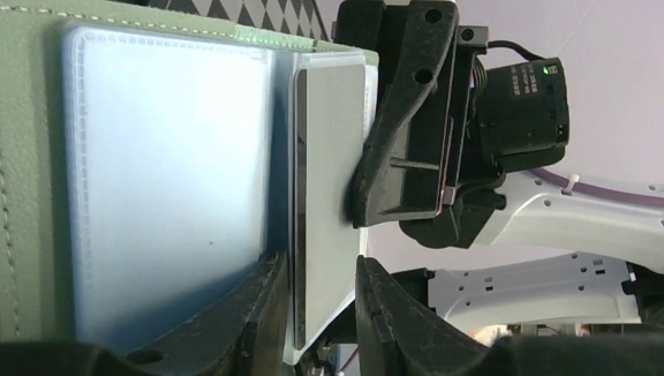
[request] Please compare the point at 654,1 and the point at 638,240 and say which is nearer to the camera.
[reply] the point at 638,240
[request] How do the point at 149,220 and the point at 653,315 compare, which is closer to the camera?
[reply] the point at 149,220
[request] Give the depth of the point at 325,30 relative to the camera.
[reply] 678 mm
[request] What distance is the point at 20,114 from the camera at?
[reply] 84 mm
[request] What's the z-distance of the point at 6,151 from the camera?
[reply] 83 mm
